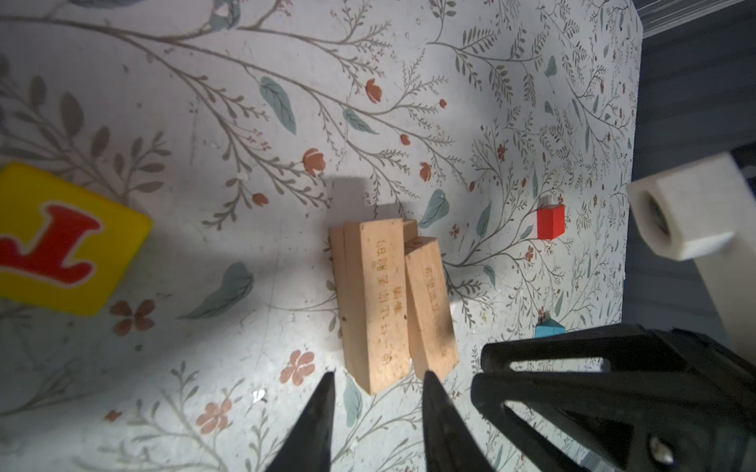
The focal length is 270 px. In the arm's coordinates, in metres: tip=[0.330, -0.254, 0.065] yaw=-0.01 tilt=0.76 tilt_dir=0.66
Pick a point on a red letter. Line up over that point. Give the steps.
Red letter: pixel (69, 223)
Going straight down, the gripper lands at: (315, 341)
Offset right in the image ≈ -0.078 m
Offset up in the image ≈ 0.054 m
Image right, in the arm's axes = (cos(yaw), sin(yaw)) = (cos(-0.01), sin(-0.01)) = (1.000, -0.010)
Image up, in the arm's axes = (-sin(yaw), cos(yaw)) = (0.010, 1.000)
Move = offset right · image right + offset up · image up = -0.078 · (1.000, -0.010) + 0.054 · (0.010, 1.000) = (-0.077, 0.055) m
Goal = tip + move = (0.330, -0.254) + (-0.077, 0.055) = (0.253, -0.199) m
Distance to move = √((-0.077)² + 0.055²) = 0.095 m
Lined up to begin with (within 0.02 m)? 0.095 ≥ 0.02, so no
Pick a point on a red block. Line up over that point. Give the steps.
Red block: pixel (552, 212)
Going straight down, the gripper lands at: (315, 341)
Offset right in the image ≈ 0.245 m
Offset up in the image ≈ 0.069 m
Image right, in the arm's axes = (cos(yaw), sin(yaw)) = (cos(-0.01), sin(-0.01)) = (1.000, -0.010)
Image up, in the arm's axes = (-sin(yaw), cos(yaw)) = (0.010, 1.000)
Move = offset right · image right + offset up · image up = 0.245 · (1.000, -0.010) + 0.069 · (0.010, 1.000) = (0.246, 0.067) m
Goal = tip + move = (0.330, -0.254) + (0.246, 0.067) = (0.576, -0.187) m
Distance to move = √(0.246² + 0.067²) = 0.255 m
Lined up to begin with (within 0.02 m)? 0.255 ≥ 0.02, so no
